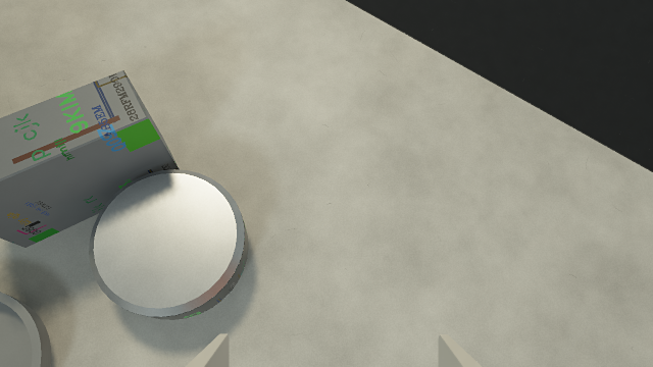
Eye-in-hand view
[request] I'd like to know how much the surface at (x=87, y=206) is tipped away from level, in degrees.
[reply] 90 deg
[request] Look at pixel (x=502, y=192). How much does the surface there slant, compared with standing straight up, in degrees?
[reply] 90 deg
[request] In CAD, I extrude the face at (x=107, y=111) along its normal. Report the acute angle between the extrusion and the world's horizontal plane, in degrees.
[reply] 90 deg
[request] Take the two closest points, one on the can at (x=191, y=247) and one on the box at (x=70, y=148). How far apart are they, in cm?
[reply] 0.4 centimetres
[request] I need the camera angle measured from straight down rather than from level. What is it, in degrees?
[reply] 22 deg
